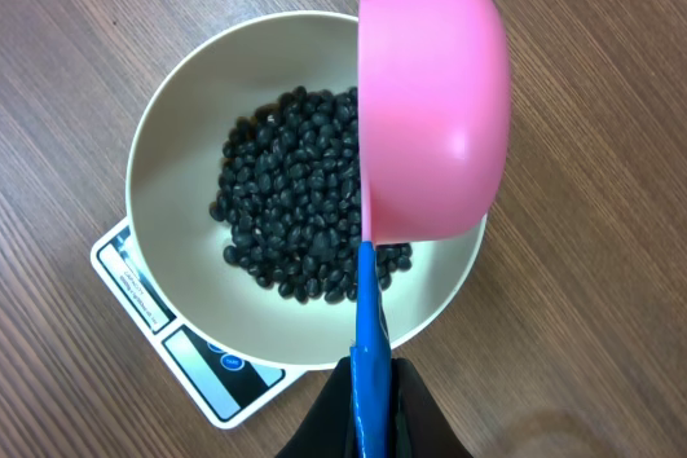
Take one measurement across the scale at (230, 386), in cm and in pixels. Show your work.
Physical size ≈ 15.2 cm
Opposite edges: (91, 253), (266, 404)
Apparent size = sqrt((266 - 91)^2 + (404 - 253)^2) = 231 px
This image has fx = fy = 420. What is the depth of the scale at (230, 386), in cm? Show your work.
Depth = focal length * physical size / apparent size = 420 * 15.2 / 231 = 27.6 cm
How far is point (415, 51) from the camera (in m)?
0.10
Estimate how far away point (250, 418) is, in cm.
28.7
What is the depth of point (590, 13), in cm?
30.9
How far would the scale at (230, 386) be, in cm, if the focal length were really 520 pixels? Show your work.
Depth = focal length * physical size / apparent size = 520 * 15.2 / 231 = 34.2 cm
